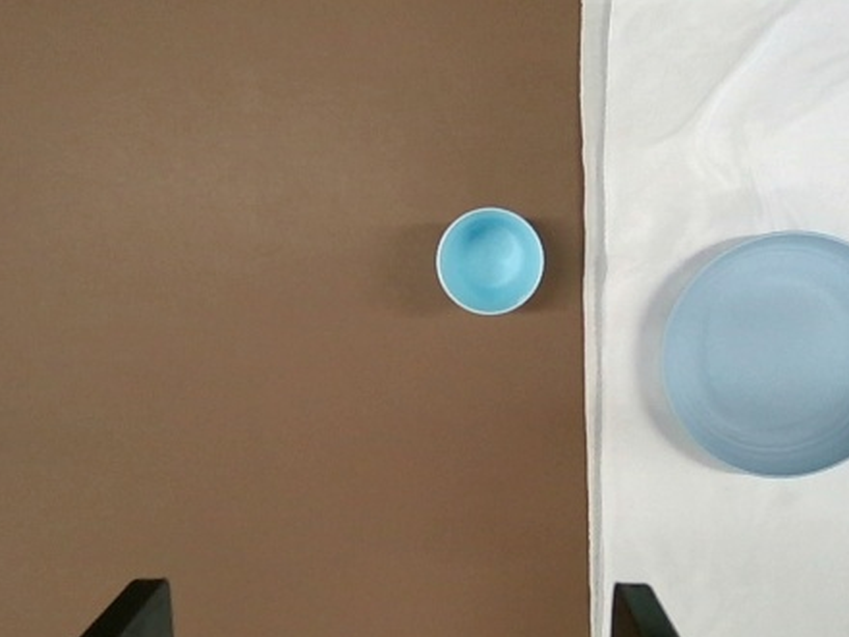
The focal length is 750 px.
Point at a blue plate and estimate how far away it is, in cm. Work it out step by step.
Location: (792, 354)
Endpoints: (776, 232), (776, 475)
Size in the image = 475 - 232 = 243 px
Real size: about 19.7 cm
Depth = focal length * real size / size in the image = 750 * 19.7 / 243 = 60.8 cm
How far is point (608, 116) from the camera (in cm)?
59.4
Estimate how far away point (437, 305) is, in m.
0.623
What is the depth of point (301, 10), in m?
0.598
